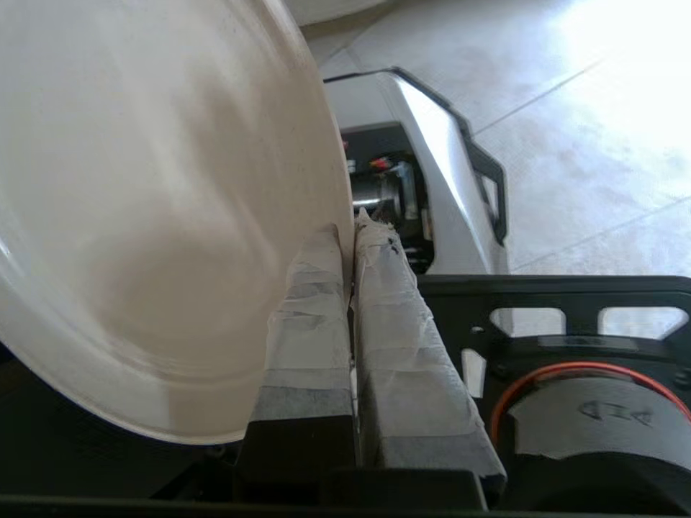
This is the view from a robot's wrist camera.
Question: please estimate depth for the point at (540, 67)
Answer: ~37.9 inches

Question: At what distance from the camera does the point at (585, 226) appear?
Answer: ~41.4 inches

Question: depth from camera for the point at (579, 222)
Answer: ~41.5 inches

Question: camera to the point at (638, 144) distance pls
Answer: ~37.9 inches

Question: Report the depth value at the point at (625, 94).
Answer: ~37.0 inches

